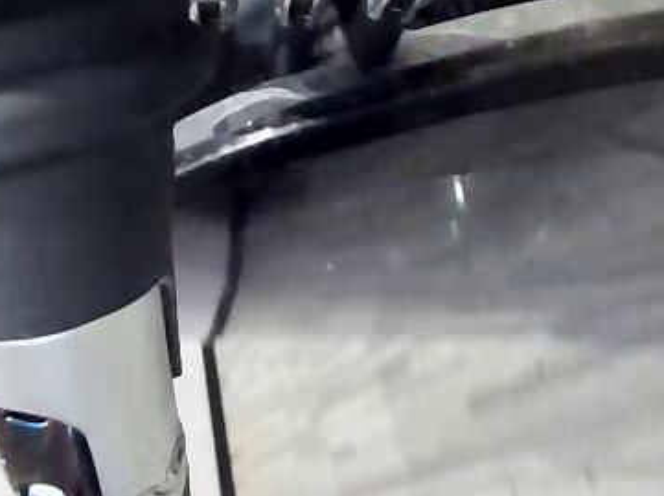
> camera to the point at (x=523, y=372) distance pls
roughly 0.783 m
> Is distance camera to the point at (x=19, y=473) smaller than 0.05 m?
no
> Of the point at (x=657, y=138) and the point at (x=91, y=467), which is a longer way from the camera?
the point at (x=657, y=138)
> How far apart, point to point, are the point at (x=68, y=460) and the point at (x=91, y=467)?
roughly 0.003 m
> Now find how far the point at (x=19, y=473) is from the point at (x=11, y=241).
roughly 0.032 m
